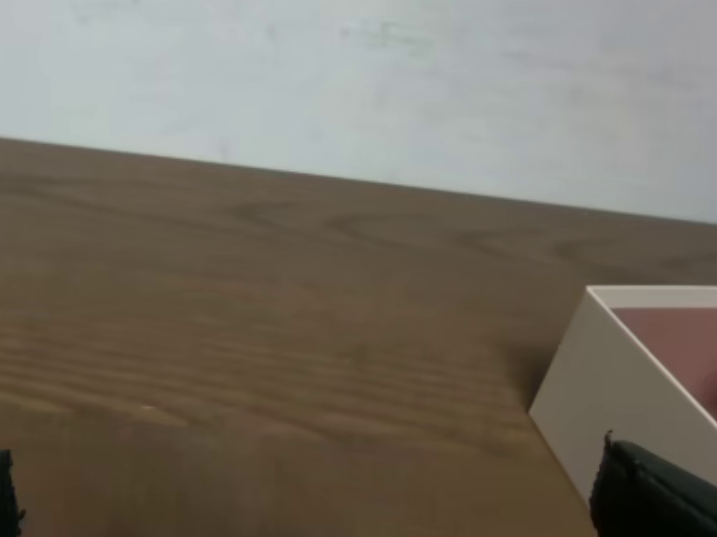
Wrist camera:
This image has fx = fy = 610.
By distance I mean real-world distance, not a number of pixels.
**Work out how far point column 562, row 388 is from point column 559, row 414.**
roughly 0.016 m

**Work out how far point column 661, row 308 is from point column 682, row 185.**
roughly 0.377 m

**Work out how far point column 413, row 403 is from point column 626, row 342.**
roughly 0.122 m

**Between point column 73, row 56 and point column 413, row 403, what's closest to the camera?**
point column 413, row 403

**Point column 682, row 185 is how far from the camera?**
roughly 0.658 m

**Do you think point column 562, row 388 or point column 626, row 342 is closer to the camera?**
point column 626, row 342

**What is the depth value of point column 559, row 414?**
roughly 0.343 m

